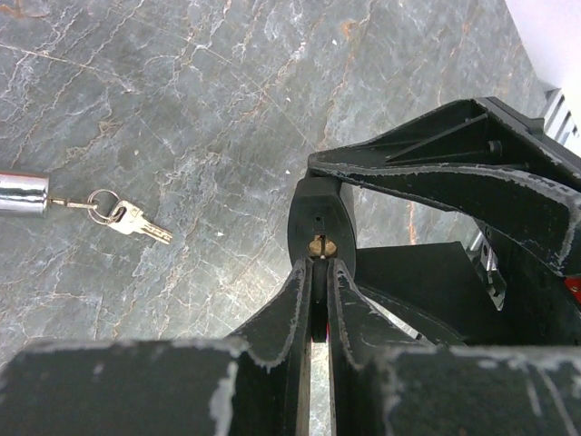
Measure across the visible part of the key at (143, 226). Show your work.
True span ≈ 3.9 cm
Edges: (111, 211), (170, 240)
Span in the image = sqrt((170 - 111)^2 + (240 - 211)^2) = 66 px
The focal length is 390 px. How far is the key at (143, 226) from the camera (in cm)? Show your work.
Depth = focal length * true span / span in the image = 390 * 3.9 / 66 = 23.0 cm
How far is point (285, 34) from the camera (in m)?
0.306
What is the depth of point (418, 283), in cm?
18.8
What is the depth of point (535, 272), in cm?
13.9
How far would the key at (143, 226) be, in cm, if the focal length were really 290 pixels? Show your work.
Depth = focal length * true span / span in the image = 290 * 3.9 / 66 = 17.1 cm
